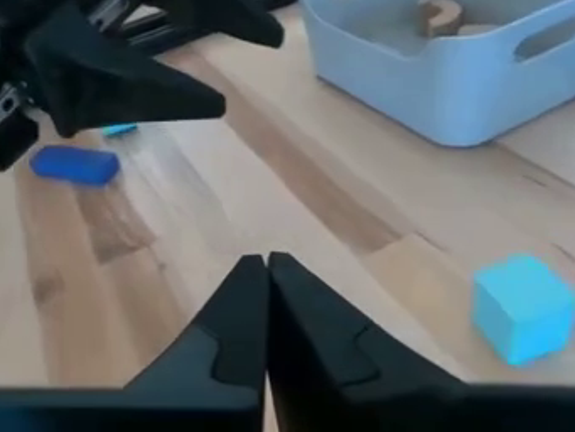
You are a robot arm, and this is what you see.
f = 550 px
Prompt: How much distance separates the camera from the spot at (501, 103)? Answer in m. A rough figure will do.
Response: around 0.36 meters

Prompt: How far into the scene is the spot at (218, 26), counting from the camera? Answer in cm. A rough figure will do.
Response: around 27 centimeters

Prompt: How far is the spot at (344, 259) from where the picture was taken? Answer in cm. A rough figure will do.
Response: around 31 centimeters

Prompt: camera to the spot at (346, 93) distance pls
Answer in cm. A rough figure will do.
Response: around 45 centimeters

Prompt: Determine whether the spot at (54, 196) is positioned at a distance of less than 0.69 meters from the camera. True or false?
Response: true

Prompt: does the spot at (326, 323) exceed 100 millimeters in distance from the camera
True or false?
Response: false

